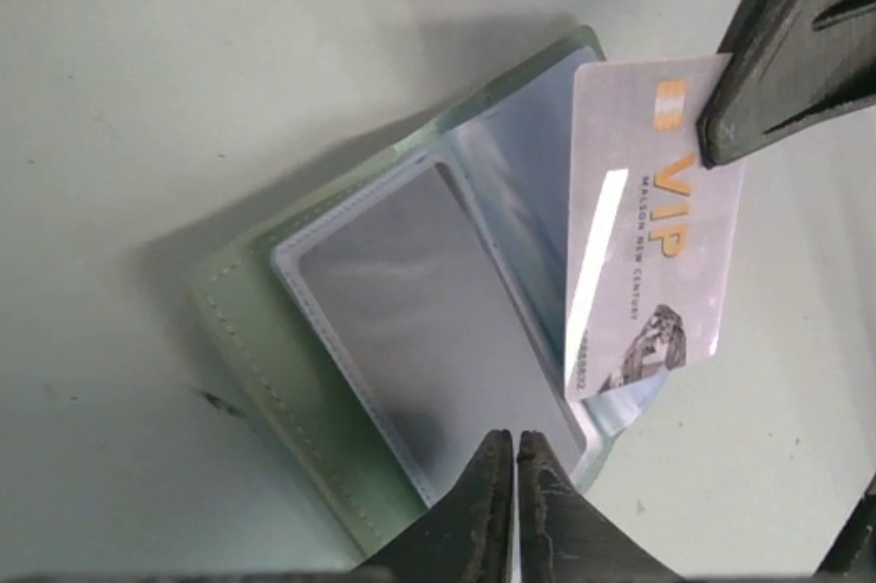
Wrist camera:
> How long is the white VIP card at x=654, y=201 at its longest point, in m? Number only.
0.084
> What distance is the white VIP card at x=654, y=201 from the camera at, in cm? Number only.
17.8
